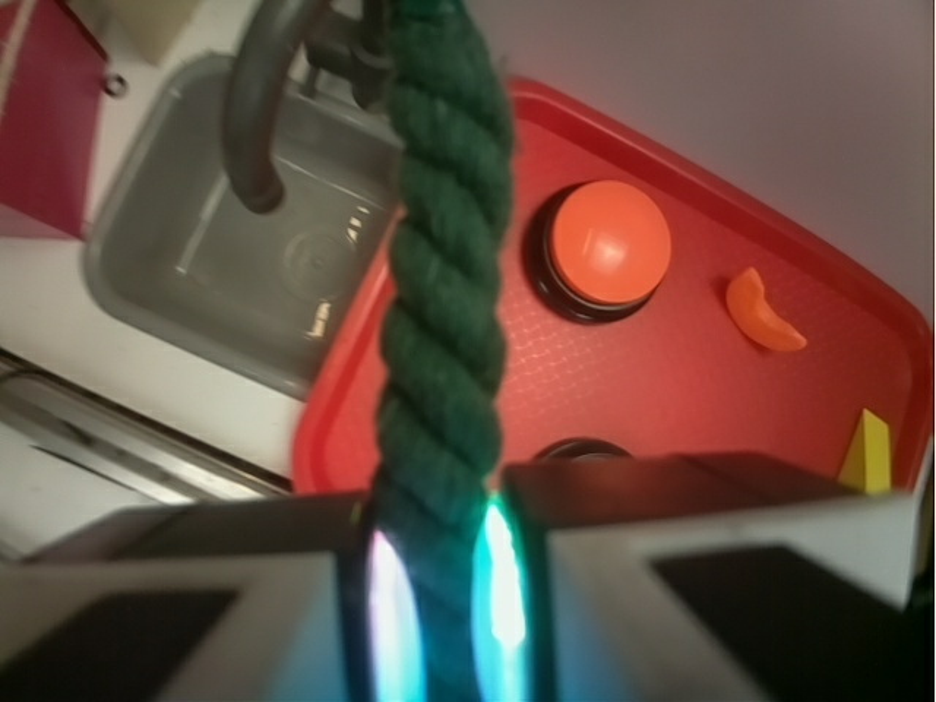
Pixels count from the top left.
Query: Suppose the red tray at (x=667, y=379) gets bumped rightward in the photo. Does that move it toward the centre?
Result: no
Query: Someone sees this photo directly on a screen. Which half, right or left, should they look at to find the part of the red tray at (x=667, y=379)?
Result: right
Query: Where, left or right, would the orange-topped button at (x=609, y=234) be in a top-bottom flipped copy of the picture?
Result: right
